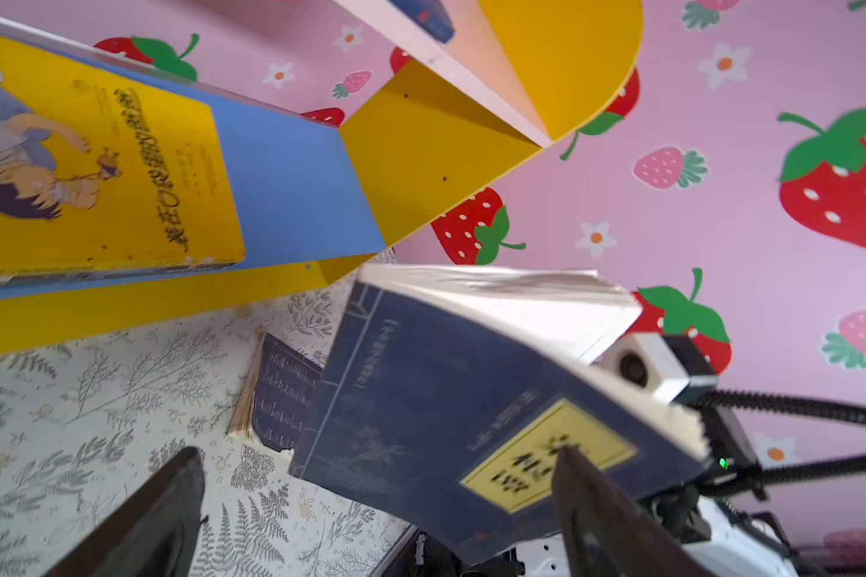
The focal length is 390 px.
To push the navy book at pixel x=450, y=406 toward the yellow cartoon book at pixel x=19, y=167, which side of the navy book at pixel x=450, y=406 does my hand go on, right or left, from the camera's view? -> right
If a zoomed-in crop is centered on the navy book at pixel x=450, y=406 and I want it on the yellow cartoon book at pixel x=19, y=167 instead, which way do I slide the crop, left or right? -> left
